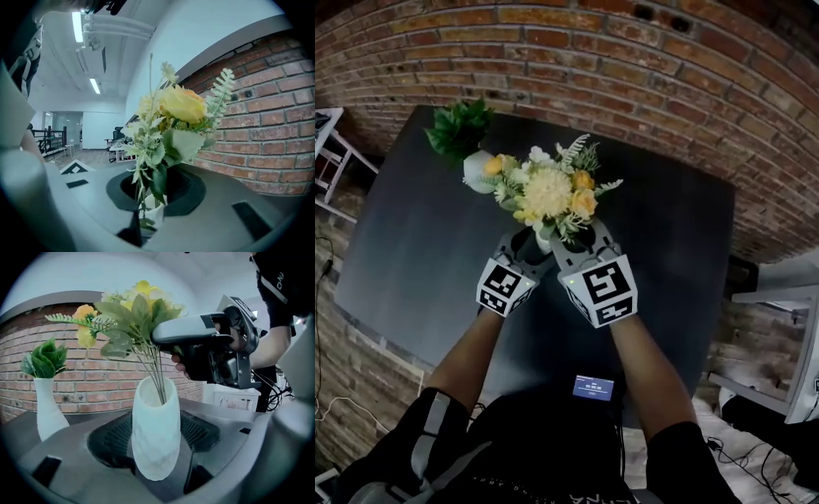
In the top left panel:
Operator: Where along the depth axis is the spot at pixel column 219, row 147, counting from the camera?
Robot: 12.2 inches
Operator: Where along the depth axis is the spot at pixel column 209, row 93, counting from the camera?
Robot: 14.3 inches
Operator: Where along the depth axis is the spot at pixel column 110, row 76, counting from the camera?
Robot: 90.0 inches
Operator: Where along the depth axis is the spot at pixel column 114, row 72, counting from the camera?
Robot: 84.1 inches
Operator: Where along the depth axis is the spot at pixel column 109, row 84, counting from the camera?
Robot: 108.5 inches
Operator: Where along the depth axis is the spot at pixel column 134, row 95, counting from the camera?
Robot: 65.2 inches
